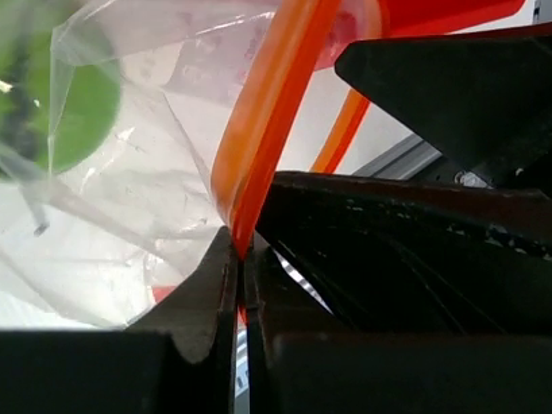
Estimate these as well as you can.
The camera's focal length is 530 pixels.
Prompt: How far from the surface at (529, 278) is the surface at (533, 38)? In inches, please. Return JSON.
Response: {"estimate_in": 4}

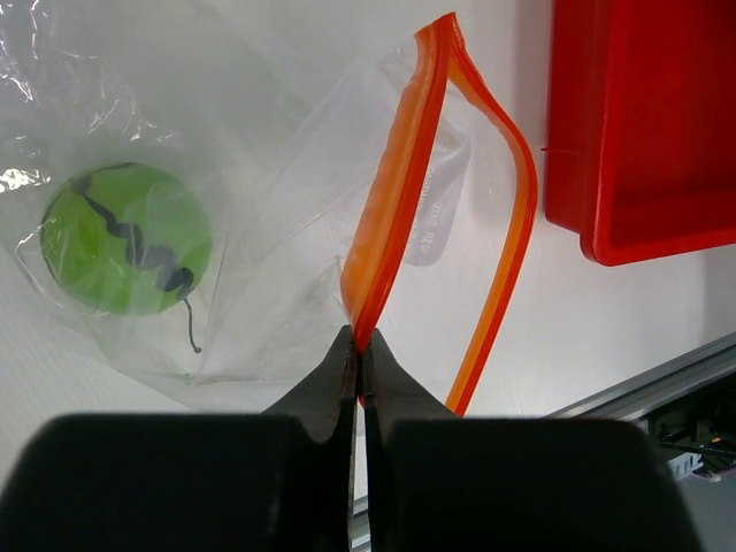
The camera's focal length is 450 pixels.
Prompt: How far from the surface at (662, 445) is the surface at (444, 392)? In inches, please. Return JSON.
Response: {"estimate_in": 11}

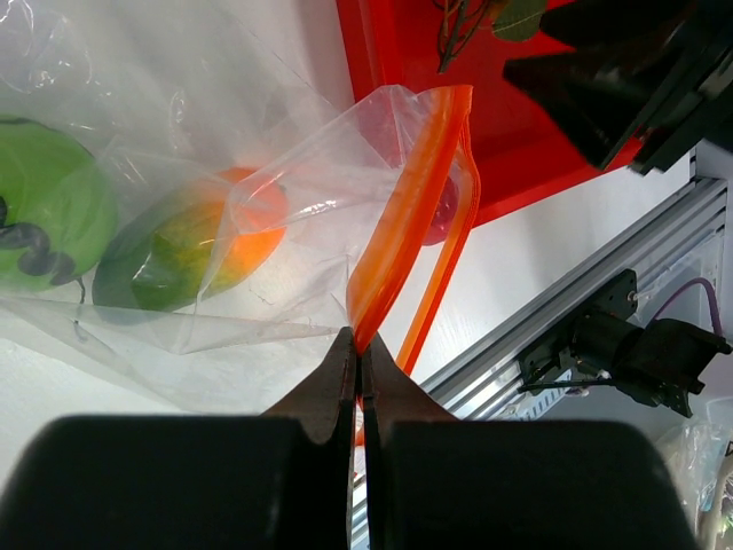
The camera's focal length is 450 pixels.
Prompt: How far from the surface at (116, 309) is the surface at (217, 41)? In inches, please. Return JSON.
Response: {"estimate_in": 7}

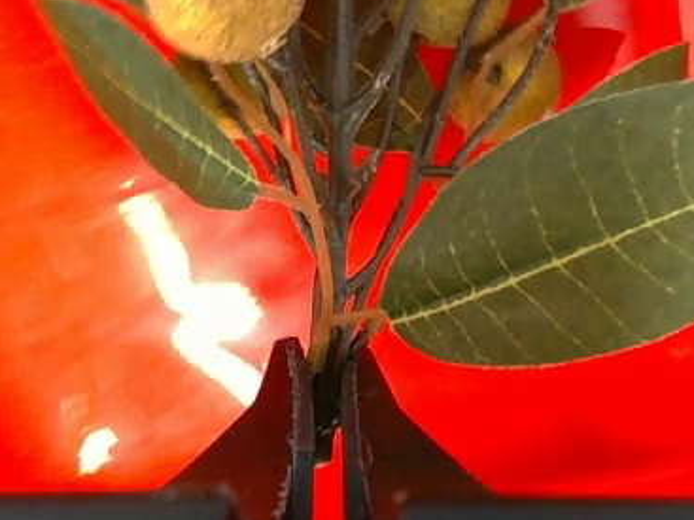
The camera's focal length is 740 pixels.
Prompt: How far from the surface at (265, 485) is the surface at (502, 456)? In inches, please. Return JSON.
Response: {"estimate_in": 6}

